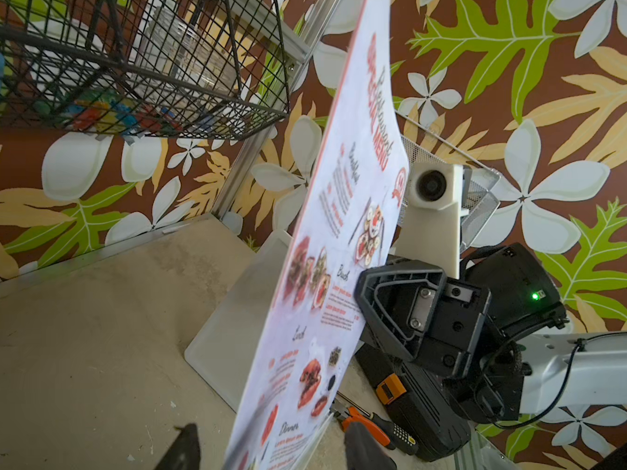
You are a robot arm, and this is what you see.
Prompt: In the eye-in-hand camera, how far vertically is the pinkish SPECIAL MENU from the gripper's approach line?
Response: Up 5.2 cm.

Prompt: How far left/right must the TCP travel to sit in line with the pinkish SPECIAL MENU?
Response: Right 3.4 cm.

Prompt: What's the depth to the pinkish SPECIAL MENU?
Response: Roughly 13.7 cm.

